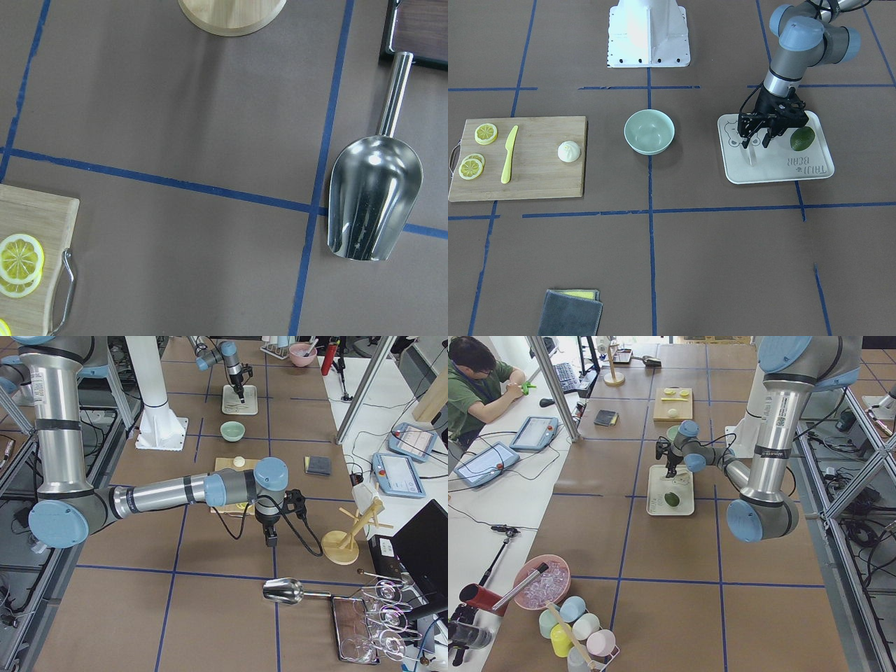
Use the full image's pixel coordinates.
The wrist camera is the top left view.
Can you tell me which is farther away, point 114,17 or the metal scoop at 375,199?
Answer:
Farther: point 114,17
If I drew a straight line from point 204,172 to the metal scoop at 375,199, how long would it be (cm)?
Answer:
Somewhere around 20.1 cm.
Please estimate how far point 3,161 lies from point 15,193. (Unit: cm)
Answer:
Approximately 5.2 cm.
How far into the scene is point 184,193, counting from the camera (cm)?
Answer:
Its depth is about 40.6 cm.
please estimate depth for point 204,172
(Unit: cm)
Answer:
The depth is 40.8 cm.
camera to point 398,73 distance pls
(Unit: cm)
Answer:
The depth is 35.5 cm.
